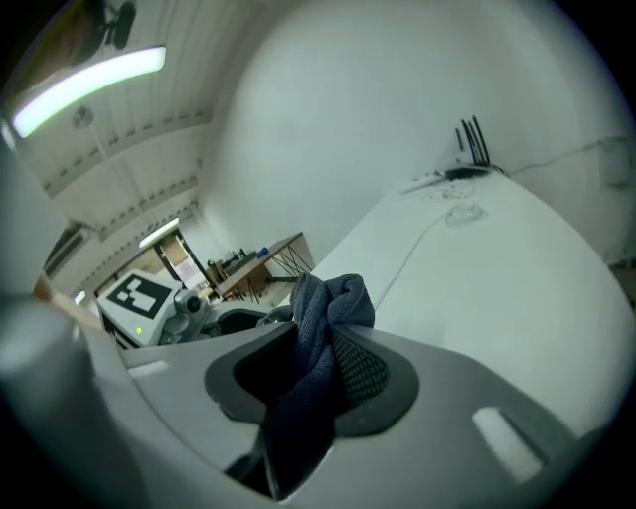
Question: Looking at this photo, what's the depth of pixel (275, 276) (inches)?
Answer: 103.8 in

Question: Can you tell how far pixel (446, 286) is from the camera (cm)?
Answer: 16.8 cm

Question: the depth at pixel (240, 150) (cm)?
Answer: 141.0 cm

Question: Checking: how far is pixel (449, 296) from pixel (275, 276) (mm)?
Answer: 2676 mm

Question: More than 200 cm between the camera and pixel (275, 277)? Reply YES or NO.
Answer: YES

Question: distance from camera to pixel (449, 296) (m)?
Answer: 0.153 m

